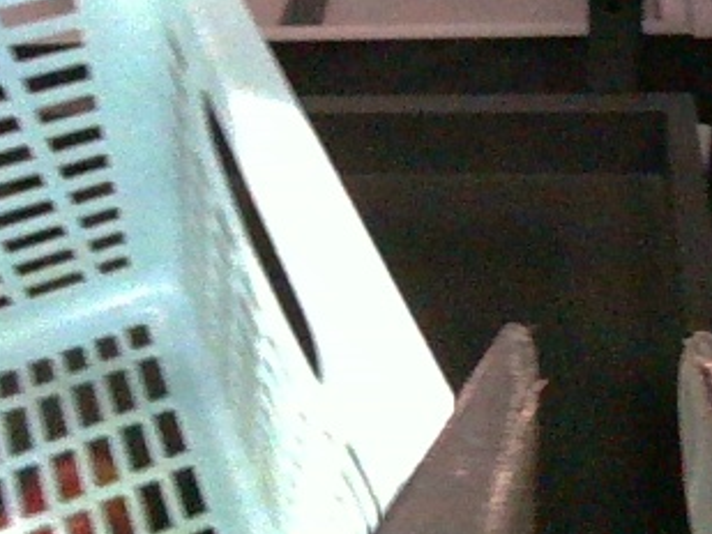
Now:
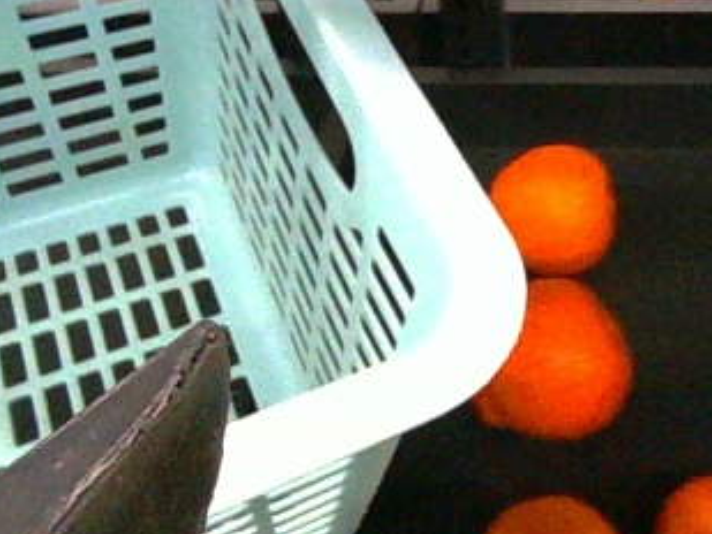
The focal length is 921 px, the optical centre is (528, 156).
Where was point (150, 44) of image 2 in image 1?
[102, 160]
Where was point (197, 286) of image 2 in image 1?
[159, 419]
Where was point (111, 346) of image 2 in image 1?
[67, 495]
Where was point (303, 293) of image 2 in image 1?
[271, 455]
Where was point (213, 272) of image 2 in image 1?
[178, 403]
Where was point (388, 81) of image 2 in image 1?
[352, 271]
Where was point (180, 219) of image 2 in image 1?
[142, 339]
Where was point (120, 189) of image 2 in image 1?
[75, 309]
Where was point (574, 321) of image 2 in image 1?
hidden
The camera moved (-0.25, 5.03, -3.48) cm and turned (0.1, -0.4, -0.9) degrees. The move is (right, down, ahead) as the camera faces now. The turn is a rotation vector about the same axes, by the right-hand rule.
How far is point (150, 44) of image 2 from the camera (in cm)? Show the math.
Same point in image 1: (102, 160)
Lens distortion: small
Corrected for the turn = (102, 160) rotated by (-0.1, 0.4, 0.9) degrees = (110, 155)
Shift in y = 155 - 44 = 111 px
Pixels from centre = 155 - 156 = -1 px
Depth = (focal length × move down - pixels from centre × move ahead) / shift = (921 × 5.03 - (-1) × (-3.48)) / 111 = (4632.63 - 3.48) / 111 = 4629.15 / 111 = 41.7 cm
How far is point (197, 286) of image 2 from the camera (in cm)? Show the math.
Same point in image 1: (159, 419)
Lens distortion: small
Corrected for the turn = (159, 419) rotated by (-0.1, 0.4, 0.9) degrees = (162, 414)
Shift in y = 414 - 286 = 128 px
Pixels from centre = 414 - 156 = 258 px
Depth = (focal length × move down - pixels from centre × move ahead) / shift = (921 × 5.03 - 258 × (-3.48)) / 128 = (4632.63 - (-897.84)) / 128 = 5530.47 / 128 = 43.2 cm
